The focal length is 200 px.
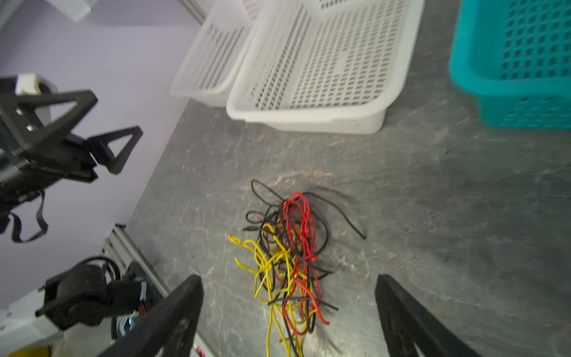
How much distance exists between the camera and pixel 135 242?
0.551m

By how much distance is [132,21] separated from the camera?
594 millimetres

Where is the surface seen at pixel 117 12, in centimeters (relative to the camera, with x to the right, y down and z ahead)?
(-48.6, -42.2, 56.6)

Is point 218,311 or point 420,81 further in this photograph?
point 218,311

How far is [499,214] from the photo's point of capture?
0.651 ft

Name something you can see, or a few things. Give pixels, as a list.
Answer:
- strands (287,253)

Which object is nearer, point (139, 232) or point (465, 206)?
point (465, 206)

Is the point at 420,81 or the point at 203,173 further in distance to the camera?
the point at 203,173

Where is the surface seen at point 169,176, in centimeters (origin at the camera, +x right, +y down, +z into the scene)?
(-34.3, 1.3, 57.7)

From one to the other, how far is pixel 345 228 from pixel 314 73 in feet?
0.932

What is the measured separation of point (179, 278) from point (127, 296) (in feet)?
0.322

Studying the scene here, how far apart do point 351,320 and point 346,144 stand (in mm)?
218

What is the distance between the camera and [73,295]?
0.323 meters

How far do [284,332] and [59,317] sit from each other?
14.17 inches

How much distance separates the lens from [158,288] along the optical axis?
423mm

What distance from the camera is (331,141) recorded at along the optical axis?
0.331 metres

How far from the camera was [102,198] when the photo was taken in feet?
1.995

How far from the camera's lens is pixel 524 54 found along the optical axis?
23.1 cm
